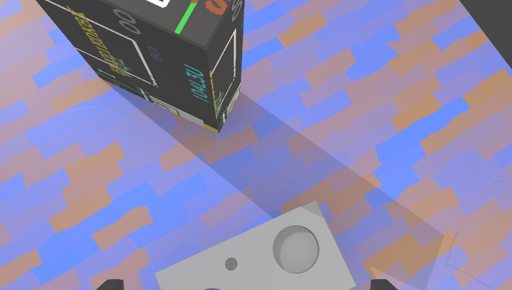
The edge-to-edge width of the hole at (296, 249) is 2.3 cm.
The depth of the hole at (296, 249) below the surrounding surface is 0.4 cm.
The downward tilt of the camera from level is 77°.
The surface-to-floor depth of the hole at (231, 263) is 0.5 cm.
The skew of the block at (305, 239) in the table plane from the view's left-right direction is 24°.
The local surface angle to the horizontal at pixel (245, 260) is 0°.
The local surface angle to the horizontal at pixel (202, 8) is 0°.
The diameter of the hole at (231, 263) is 0.6 cm.
